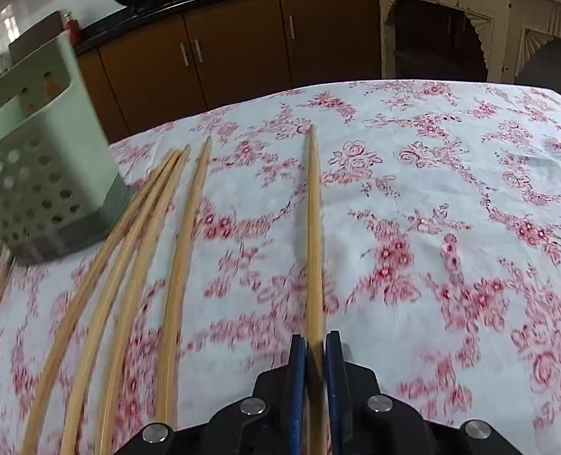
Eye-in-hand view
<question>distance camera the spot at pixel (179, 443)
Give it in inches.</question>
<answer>around 2.6 in</answer>
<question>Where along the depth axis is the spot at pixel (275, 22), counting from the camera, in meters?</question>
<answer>around 1.104 m</answer>
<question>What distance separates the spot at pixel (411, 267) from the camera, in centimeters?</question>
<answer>around 14.7 cm</answer>
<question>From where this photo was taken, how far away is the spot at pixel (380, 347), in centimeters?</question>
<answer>around 12.1 cm</answer>
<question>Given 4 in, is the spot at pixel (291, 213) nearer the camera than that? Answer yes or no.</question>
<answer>no</answer>
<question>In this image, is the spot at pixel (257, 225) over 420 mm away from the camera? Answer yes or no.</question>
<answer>no</answer>
